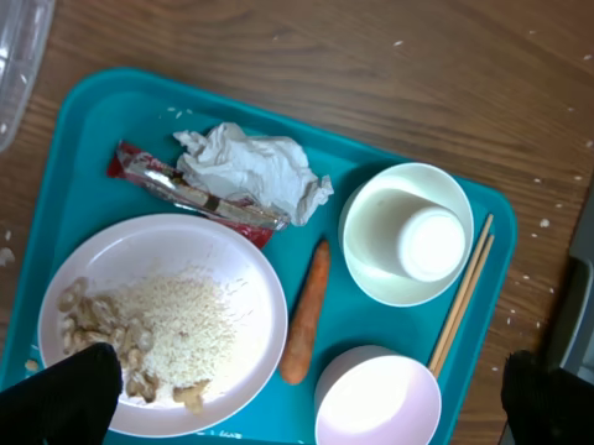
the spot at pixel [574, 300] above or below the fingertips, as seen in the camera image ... above
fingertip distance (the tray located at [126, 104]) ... 280 mm
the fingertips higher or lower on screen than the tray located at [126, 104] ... lower
